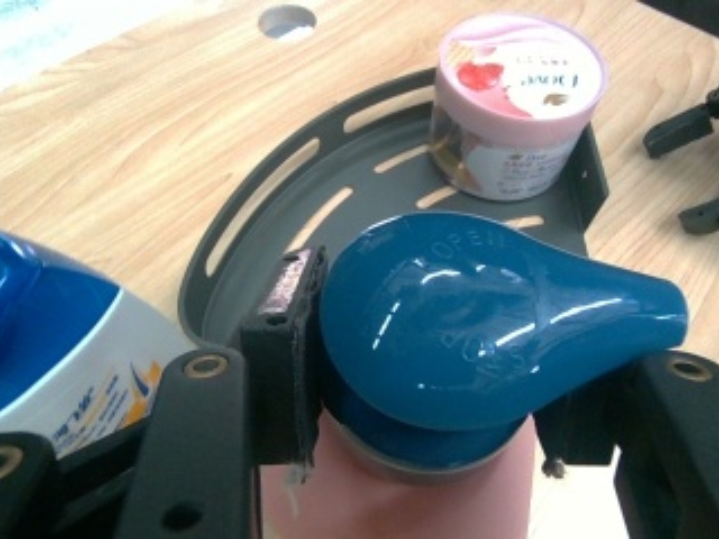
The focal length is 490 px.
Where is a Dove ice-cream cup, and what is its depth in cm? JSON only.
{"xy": [522, 72], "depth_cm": 27.4}
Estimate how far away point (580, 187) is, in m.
0.309
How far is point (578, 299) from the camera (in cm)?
7.7
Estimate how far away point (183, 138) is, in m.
0.342
